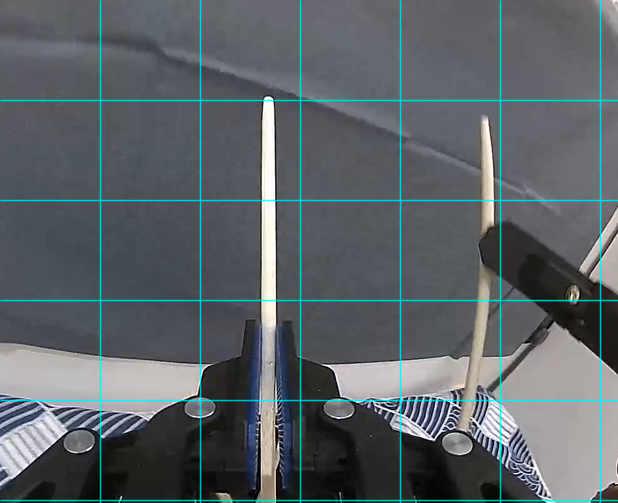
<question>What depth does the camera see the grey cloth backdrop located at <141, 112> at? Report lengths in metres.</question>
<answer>I'd estimate 0.225 m.</answer>
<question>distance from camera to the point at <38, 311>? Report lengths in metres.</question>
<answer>I'd say 0.292 m.</answer>
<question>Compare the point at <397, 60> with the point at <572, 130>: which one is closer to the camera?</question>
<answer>The point at <397, 60> is closer.</answer>
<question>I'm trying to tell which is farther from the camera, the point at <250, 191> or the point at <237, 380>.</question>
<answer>The point at <250, 191> is further away.</answer>
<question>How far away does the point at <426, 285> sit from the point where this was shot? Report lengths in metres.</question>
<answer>About 0.454 m.</answer>
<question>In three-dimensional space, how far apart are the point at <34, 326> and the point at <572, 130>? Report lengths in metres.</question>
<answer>Looks like 0.650 m.</answer>
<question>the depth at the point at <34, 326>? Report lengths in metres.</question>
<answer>Maybe 0.301 m.</answer>
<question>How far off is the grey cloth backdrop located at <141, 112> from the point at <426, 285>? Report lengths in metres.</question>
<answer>Roughly 0.367 m.</answer>
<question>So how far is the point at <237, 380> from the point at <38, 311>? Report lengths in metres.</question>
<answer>~0.309 m</answer>
